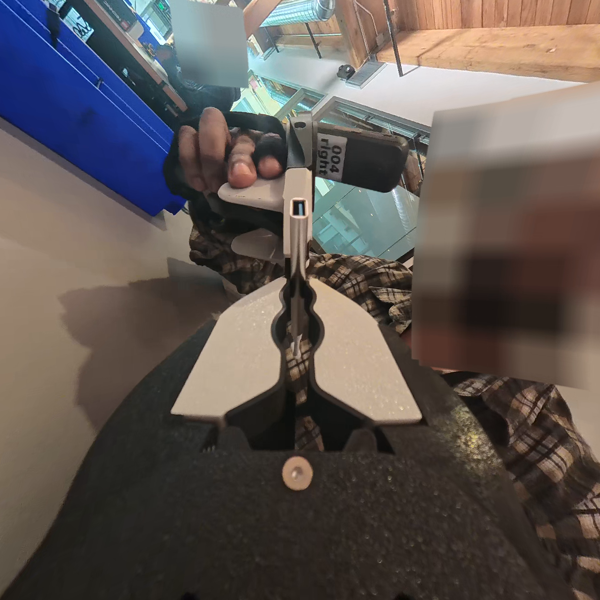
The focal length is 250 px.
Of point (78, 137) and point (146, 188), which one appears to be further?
point (146, 188)

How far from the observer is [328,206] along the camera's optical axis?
13.487ft

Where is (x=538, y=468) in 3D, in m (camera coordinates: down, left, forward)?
(0.165, -0.233, 0.246)

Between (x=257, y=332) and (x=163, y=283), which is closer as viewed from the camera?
(x=257, y=332)

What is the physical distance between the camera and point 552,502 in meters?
0.235

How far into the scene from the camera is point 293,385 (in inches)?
14.41

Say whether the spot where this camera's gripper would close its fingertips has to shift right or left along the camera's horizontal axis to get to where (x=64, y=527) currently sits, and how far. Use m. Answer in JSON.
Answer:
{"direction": "left", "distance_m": 0.041}

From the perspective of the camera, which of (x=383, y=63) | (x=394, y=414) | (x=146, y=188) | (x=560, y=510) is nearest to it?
(x=394, y=414)

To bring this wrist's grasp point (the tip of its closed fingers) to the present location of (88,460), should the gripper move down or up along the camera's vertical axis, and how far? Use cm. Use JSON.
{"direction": "down", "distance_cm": 4.4}

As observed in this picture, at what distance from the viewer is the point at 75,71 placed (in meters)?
0.275

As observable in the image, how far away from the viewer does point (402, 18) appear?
10.317ft

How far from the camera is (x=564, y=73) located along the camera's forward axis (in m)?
1.898

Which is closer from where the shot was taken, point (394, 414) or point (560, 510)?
point (394, 414)

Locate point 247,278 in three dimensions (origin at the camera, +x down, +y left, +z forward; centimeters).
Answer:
(-3.3, 8.3, 39.5)

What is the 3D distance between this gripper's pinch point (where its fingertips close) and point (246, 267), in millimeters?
246

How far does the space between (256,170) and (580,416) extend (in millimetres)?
2361

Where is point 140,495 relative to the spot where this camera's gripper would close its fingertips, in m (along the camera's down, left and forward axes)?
(0.045, 0.028, -0.098)

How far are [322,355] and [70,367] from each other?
196mm

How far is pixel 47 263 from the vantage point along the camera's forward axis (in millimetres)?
214

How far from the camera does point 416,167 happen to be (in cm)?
346.6

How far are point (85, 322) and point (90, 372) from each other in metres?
0.048

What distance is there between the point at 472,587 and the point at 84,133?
1.569ft

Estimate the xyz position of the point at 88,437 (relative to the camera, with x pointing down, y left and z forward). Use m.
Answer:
(0.087, 0.133, 0.159)

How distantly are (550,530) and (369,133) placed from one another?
15.59 inches

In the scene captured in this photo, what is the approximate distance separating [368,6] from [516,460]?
4.815 metres

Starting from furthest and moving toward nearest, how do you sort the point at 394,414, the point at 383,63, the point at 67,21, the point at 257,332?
the point at 383,63
the point at 67,21
the point at 257,332
the point at 394,414

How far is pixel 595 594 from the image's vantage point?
209 mm
